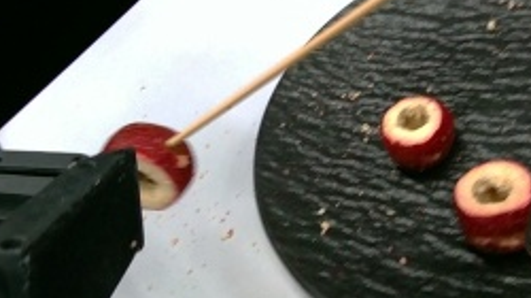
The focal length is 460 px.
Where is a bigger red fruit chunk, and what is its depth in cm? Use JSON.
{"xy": [164, 162], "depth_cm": 14.1}
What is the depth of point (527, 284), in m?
0.146
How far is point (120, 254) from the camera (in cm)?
8.3
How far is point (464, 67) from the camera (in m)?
0.218
